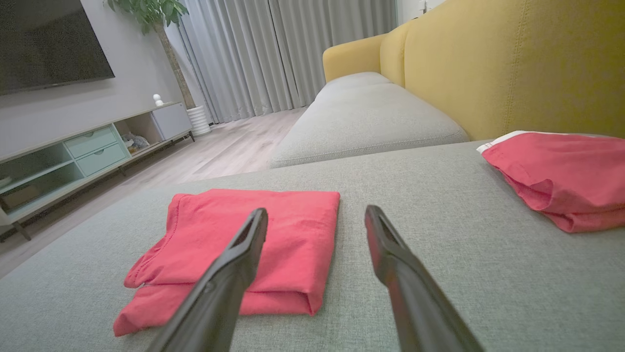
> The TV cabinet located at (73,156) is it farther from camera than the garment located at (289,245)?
yes
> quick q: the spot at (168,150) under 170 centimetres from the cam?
no
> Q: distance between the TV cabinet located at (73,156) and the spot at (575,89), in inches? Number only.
101.7
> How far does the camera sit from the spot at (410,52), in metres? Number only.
1.229
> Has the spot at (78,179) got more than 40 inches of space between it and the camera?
yes
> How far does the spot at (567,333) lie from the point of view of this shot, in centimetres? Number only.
14.4
